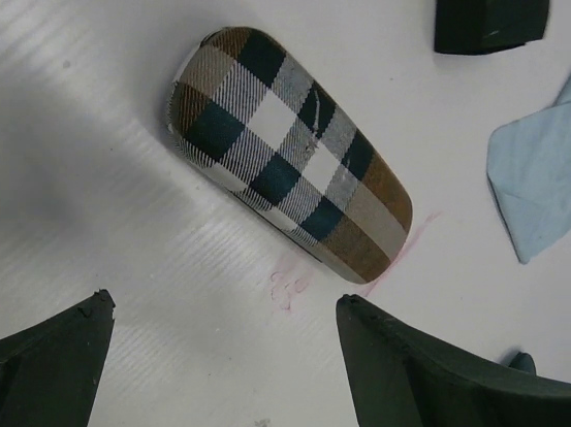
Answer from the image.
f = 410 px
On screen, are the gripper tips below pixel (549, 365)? no
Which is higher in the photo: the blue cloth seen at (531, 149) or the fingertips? the blue cloth seen at (531, 149)
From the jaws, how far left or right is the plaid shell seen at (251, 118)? right by 10 mm
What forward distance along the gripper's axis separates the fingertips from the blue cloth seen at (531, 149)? 179 mm
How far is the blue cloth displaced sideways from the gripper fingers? right by 229 mm
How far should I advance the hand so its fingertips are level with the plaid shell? 61 mm
